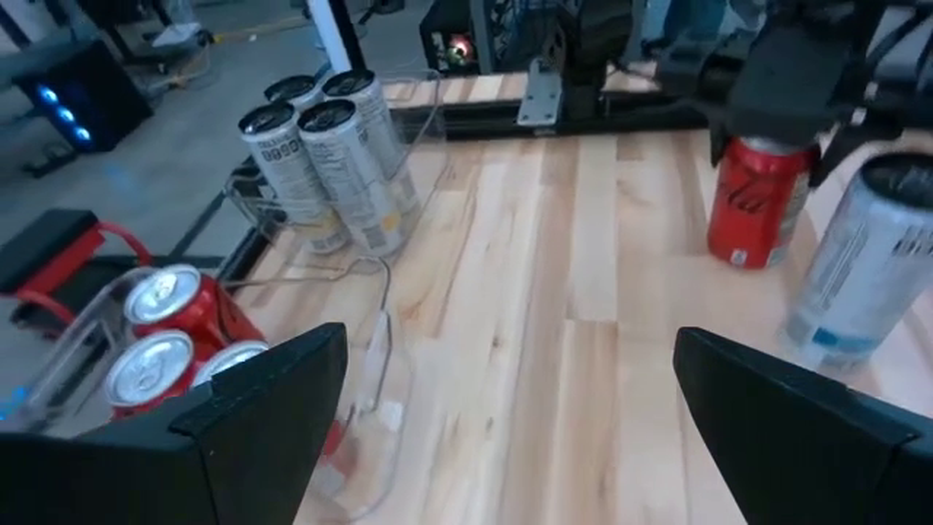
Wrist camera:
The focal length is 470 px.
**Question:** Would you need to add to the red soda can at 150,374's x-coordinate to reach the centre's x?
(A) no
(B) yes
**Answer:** B

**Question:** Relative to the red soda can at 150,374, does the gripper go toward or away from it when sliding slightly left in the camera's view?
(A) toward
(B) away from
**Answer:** A

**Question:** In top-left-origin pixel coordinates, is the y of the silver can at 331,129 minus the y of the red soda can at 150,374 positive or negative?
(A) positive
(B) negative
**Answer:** B

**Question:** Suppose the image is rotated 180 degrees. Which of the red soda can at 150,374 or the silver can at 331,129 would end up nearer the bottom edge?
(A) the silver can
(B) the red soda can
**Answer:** A

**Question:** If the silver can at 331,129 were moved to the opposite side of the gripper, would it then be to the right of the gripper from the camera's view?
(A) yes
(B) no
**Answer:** A

